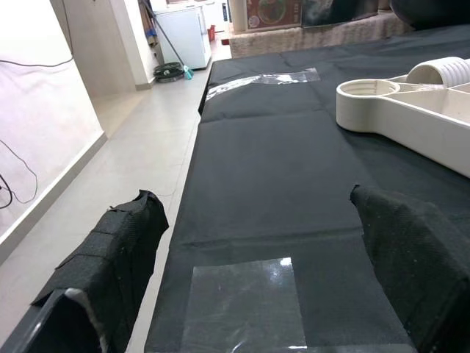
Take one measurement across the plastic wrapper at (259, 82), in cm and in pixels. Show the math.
Actual size ≈ 18.2 cm
Endpoints: (208, 92), (317, 72)
Apparent size = √((317 - 208)² + (92 - 72)²) = 111 px
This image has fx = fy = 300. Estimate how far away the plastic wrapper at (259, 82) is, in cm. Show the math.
Distance from the camera = focal length · actual size / apparent size = 300 · 18.2 / 111 = 49.2 cm
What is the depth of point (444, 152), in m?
0.236
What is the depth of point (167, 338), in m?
0.147
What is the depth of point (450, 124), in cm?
22.6
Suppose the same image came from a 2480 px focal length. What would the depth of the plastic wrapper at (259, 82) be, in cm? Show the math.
Distance from the camera = focal length · actual size / apparent size = 2480 · 18.2 / 111 = 406.6 cm
